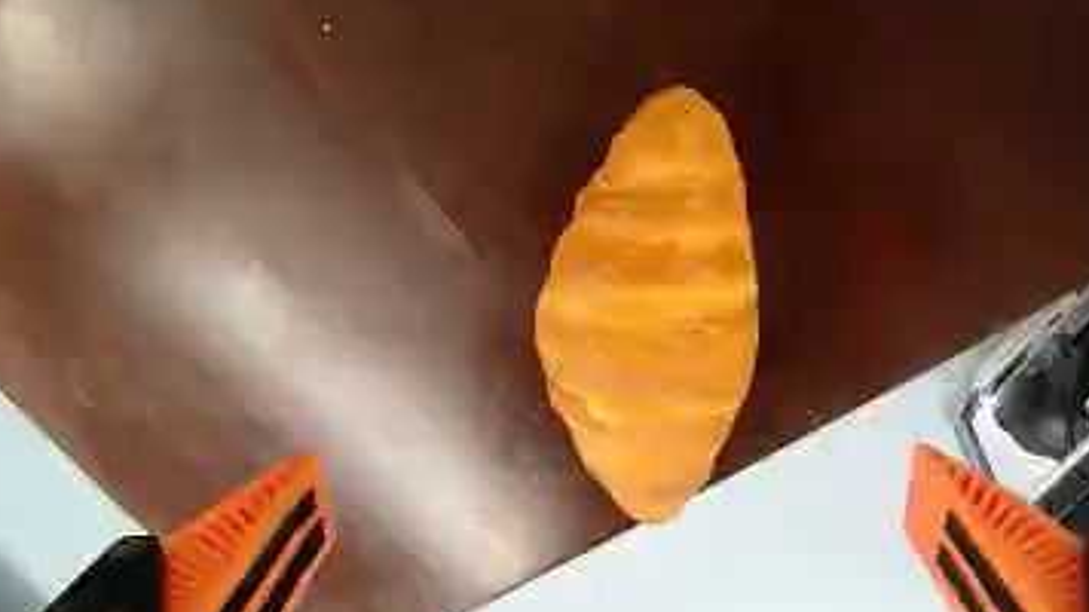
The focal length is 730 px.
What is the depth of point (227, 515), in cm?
14.8
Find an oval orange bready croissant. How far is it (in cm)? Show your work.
Pixel: (643, 322)
Edges: (539, 304), (754, 304)
Apparent span = 754 - 539 = 215 px
True span: about 6.3 cm
Depth = focal length * true span / apparent span = 730 * 6.3 / 215 = 21.4 cm
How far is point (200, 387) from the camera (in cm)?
30.1
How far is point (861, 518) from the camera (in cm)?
111.2
